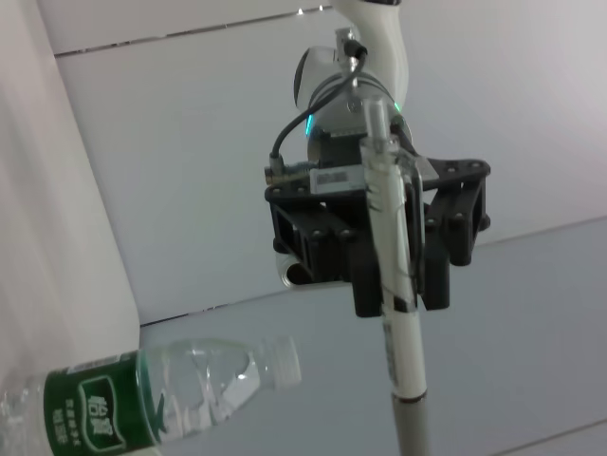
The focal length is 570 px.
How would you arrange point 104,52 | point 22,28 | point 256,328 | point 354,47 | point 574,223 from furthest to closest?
point 574,223, point 256,328, point 104,52, point 22,28, point 354,47

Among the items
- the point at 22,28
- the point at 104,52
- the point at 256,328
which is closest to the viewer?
the point at 22,28

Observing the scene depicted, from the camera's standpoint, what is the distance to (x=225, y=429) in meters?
0.67

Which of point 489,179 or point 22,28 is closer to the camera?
point 22,28

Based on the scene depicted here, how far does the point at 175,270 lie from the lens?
0.86m

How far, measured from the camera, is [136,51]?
73.3 centimetres

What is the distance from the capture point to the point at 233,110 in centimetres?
78.4

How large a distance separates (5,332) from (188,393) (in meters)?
0.13

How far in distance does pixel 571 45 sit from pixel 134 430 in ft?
2.63

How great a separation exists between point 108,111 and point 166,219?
0.551 ft

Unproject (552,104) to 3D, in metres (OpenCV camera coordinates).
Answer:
(0.367, -0.190, 0.879)

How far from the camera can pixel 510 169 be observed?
0.91m

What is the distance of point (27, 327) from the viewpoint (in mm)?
417

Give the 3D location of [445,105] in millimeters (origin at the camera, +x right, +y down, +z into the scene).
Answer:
(198, -181, 844)

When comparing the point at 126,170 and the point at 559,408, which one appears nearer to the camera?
the point at 559,408

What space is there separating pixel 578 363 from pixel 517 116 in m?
0.38

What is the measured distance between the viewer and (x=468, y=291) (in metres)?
0.85

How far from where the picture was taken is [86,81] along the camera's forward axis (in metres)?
0.74

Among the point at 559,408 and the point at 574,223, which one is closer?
the point at 559,408

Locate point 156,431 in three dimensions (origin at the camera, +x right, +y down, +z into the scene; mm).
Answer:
(-90, 118, 338)

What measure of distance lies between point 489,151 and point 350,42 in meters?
0.57

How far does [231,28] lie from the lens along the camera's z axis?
74.2 cm

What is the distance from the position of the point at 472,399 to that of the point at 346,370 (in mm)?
157
